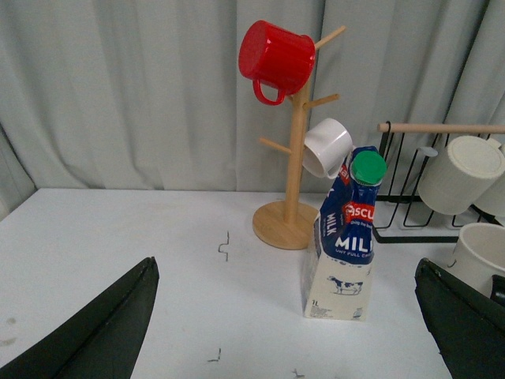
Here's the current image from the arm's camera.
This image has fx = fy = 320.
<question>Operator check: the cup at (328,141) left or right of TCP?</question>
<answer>Right</answer>
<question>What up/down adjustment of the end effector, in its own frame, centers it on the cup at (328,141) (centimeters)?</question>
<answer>9.6 centimetres down</answer>
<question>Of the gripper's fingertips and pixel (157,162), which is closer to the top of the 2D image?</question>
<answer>Pixel (157,162)</answer>
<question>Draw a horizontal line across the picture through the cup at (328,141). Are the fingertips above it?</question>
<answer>No</answer>
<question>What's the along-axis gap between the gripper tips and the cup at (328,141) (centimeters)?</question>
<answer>Approx. 36.3 centimetres</answer>
